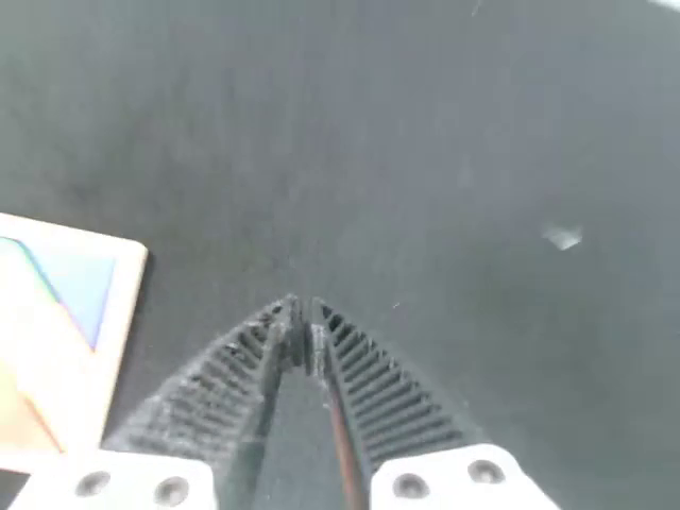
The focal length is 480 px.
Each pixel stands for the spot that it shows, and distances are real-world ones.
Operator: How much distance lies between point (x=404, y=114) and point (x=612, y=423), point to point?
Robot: 21.5cm
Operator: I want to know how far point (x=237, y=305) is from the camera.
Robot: 25.9cm
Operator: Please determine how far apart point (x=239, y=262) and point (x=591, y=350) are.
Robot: 20.8cm
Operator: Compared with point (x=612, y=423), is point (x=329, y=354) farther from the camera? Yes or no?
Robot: No
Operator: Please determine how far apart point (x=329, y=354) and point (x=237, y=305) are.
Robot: 15.9cm
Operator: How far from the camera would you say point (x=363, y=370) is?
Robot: 10.2cm
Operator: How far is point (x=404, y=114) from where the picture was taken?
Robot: 28.6cm
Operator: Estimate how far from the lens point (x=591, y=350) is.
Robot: 28.2cm
